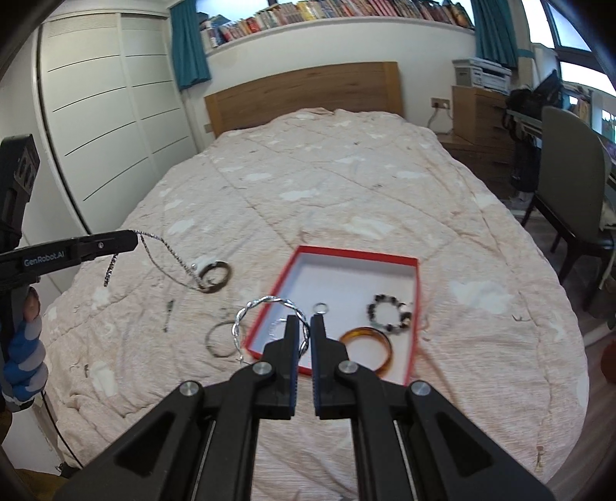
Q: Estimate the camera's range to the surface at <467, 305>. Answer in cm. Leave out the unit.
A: 28.2
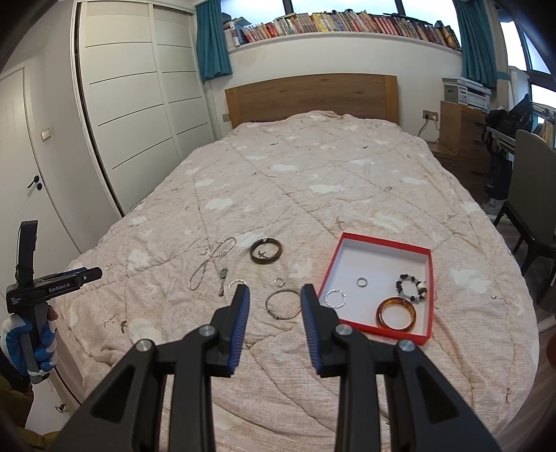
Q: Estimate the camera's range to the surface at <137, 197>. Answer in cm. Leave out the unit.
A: 118.9
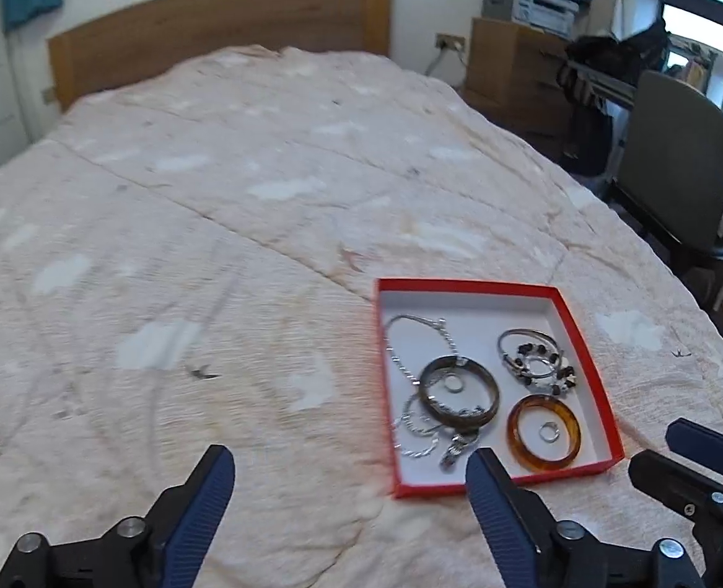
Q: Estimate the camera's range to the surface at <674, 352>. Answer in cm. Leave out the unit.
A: 35.3
